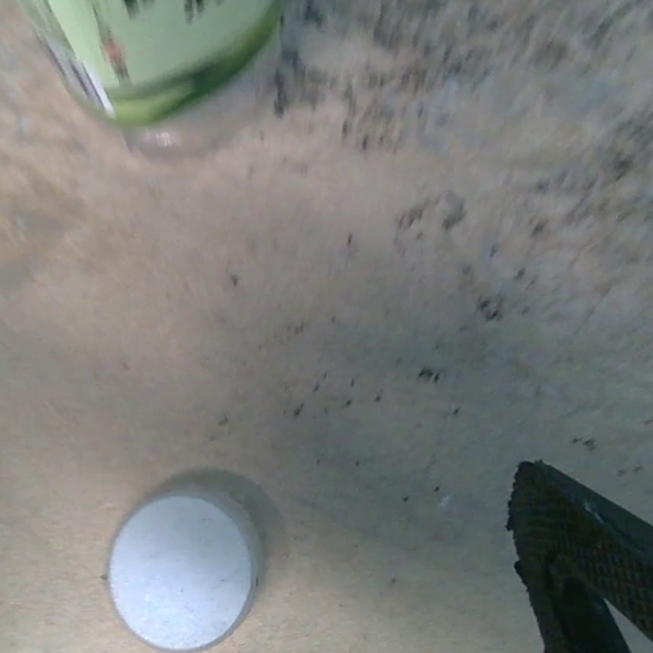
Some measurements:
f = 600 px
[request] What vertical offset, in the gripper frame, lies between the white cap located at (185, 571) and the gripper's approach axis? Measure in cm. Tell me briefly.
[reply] Around 5.7 centimeters down, I think.
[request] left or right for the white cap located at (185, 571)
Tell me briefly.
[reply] The white cap located at (185, 571)? left.
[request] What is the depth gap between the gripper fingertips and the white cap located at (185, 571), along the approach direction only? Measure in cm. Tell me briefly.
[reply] 3.0 centimeters forward.
